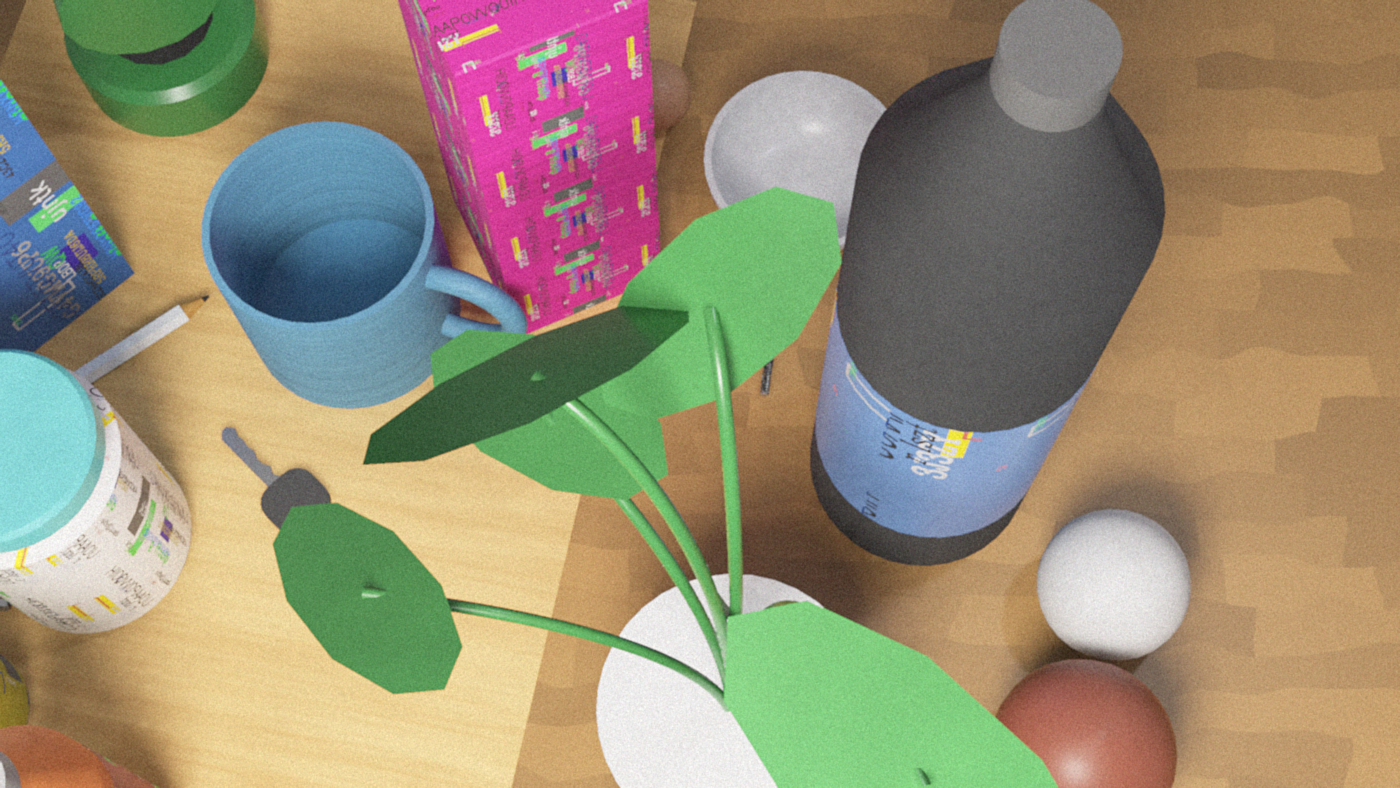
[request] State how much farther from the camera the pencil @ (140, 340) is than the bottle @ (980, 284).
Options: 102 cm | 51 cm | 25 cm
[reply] 25 cm
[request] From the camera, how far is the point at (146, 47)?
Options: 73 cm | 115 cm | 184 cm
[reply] 73 cm
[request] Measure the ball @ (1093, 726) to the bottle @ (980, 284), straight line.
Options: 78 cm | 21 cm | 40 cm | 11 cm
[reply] 21 cm
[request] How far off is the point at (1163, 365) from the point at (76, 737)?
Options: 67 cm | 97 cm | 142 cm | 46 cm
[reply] 46 cm
